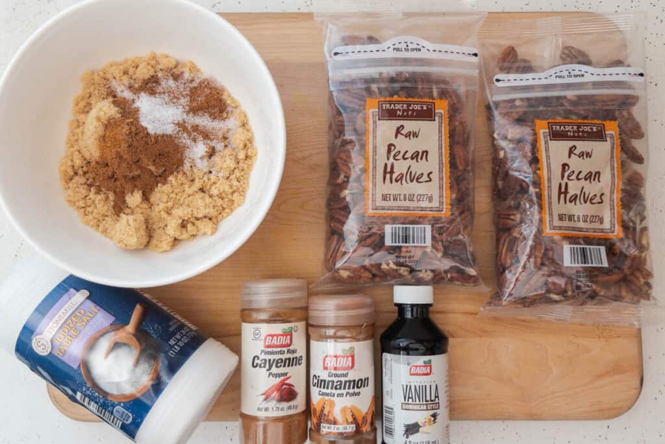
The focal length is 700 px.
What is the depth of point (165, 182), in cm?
47.7
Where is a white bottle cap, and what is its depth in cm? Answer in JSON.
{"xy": [413, 294], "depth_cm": 48.2}
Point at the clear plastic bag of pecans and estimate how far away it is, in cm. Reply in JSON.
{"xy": [568, 168], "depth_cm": 49.7}
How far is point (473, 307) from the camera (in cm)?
51.9
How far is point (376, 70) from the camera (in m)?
0.504
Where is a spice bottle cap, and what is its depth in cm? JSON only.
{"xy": [341, 310], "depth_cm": 47.9}
